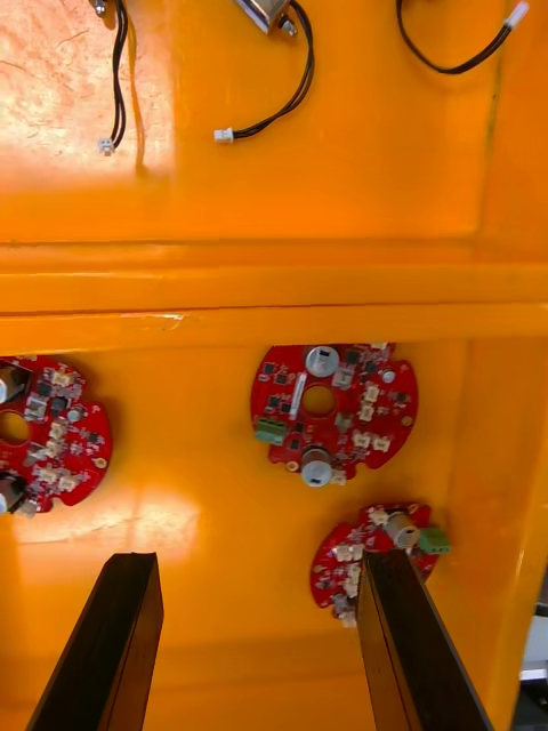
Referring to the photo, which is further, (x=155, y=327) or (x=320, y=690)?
(x=320, y=690)

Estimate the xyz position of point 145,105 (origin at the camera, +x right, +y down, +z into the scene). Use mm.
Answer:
(-54, -113, 202)

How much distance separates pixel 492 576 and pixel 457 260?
0.18 m

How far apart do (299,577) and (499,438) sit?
0.15 meters

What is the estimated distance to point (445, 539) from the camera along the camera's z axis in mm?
278

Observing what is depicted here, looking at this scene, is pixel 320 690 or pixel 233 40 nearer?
pixel 233 40

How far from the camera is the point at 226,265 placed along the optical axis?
0.17 m

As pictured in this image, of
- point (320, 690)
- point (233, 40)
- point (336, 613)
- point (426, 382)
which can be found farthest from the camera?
point (320, 690)

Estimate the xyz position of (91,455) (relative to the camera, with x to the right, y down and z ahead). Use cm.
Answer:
(-9.1, 5.3, 23.7)

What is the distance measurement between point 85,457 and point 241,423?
0.09 metres

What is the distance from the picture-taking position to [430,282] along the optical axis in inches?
6.78

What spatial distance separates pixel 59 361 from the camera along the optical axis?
22.6cm

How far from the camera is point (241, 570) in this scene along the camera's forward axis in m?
0.29

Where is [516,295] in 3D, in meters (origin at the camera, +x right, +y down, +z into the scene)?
(0.101, -0.024, 0.177)

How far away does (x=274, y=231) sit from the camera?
224 millimetres

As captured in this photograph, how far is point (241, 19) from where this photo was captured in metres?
0.20

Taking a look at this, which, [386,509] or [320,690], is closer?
[386,509]

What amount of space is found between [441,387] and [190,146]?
18.7 cm

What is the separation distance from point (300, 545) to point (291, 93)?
0.836 feet

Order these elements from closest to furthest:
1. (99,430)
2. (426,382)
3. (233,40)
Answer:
(233,40) < (99,430) < (426,382)

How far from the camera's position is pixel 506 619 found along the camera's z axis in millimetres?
234

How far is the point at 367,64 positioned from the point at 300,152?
0.158 ft

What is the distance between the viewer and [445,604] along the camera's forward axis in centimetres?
29.9
